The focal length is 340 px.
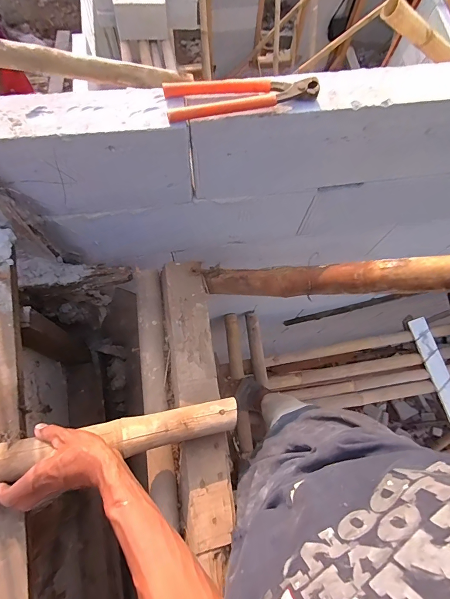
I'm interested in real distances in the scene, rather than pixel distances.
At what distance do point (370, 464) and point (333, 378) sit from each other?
4.232 ft

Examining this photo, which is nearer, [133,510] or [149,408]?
[133,510]

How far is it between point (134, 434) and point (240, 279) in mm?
331

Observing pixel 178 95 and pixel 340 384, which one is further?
pixel 340 384

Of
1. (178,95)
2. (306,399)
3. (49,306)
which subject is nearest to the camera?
(178,95)

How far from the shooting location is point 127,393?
1.06 m

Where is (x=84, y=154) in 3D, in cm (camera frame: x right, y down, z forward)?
(-21.1, -21.9, 51.6)

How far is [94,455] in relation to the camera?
43.9 centimetres

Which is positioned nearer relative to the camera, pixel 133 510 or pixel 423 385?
pixel 133 510

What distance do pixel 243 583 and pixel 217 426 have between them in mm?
259

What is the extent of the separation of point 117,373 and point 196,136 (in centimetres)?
78.6

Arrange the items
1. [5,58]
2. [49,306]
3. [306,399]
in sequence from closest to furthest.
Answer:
[5,58], [49,306], [306,399]

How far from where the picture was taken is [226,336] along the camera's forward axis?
5.076 ft

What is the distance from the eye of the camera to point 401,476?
290 millimetres

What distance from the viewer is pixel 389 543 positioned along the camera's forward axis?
0.772 ft

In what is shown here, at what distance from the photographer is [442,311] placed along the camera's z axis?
167.5 centimetres

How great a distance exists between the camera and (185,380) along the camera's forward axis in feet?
2.04

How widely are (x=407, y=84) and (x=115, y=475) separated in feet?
2.28

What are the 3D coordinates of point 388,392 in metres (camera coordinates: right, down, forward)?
(0.750, 0.429, 1.571)

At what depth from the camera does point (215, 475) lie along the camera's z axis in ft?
1.91

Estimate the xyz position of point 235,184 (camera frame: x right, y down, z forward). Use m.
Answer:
(0.020, -0.222, 0.661)

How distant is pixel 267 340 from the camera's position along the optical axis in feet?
9.16

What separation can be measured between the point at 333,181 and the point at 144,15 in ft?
7.10
